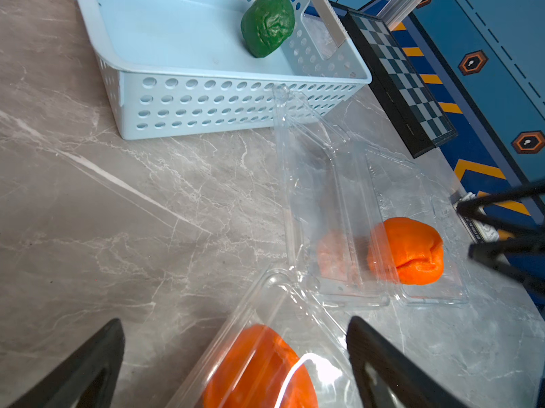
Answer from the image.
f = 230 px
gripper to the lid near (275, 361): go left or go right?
right
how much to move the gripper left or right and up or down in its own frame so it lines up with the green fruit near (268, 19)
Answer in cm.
right: 3.7 centimetres; up: 14.9 centimetres
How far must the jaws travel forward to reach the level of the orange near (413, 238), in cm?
14.7 centimetres
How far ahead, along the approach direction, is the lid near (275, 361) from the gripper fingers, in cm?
2.3 centimetres
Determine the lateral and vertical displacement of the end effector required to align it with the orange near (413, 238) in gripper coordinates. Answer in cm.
right: 19.5 centimetres; down: 6.2 centimetres
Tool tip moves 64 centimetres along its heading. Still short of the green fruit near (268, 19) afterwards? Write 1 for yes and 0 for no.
0
